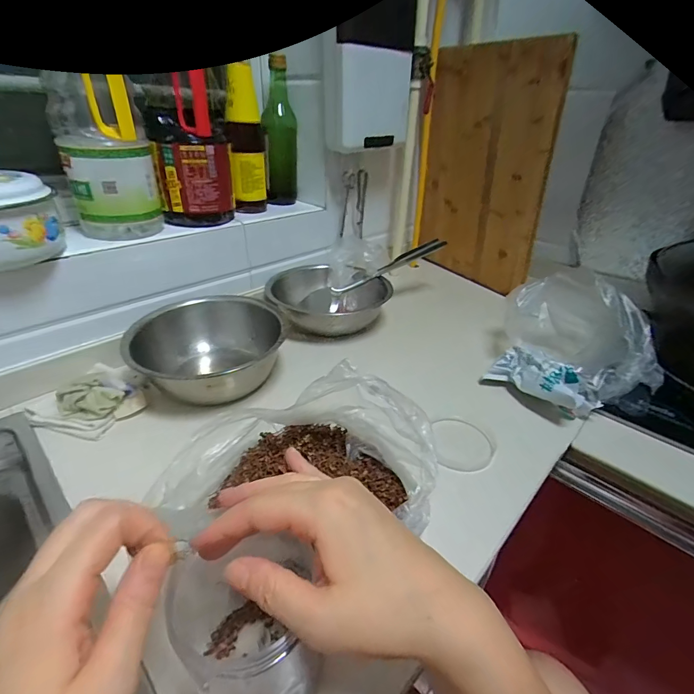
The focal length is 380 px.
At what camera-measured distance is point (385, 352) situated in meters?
0.745

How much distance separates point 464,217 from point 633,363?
56.3cm

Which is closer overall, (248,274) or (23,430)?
(23,430)

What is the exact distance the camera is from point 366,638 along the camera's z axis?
0.578 ft

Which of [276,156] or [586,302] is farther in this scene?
[276,156]

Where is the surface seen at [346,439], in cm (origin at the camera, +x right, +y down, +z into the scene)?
(0.0, 10.4, 43.2)

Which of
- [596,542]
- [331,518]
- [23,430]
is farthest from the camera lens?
[596,542]

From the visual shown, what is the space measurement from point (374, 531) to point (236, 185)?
2.119 feet

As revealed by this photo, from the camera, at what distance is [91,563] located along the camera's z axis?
17.6 cm

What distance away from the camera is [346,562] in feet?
0.617

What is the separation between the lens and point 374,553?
0.192 meters

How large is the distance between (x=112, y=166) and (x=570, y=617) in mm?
1032

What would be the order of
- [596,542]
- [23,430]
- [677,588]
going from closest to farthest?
[23,430] → [677,588] → [596,542]

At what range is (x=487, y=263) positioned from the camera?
3.040 ft

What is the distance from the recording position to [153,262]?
625mm

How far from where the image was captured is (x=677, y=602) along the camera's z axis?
0.514 meters

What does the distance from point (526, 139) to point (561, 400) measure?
0.519m

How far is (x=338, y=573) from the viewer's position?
186 mm

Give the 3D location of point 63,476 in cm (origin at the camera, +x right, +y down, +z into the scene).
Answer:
(-30.2, 13.7, 40.8)

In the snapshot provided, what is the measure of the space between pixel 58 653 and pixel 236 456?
24.9cm

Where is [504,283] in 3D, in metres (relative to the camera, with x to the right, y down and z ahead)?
(0.366, -0.147, 0.893)

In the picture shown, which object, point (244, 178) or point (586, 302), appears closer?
point (586, 302)

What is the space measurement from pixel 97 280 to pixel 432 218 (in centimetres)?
80.5
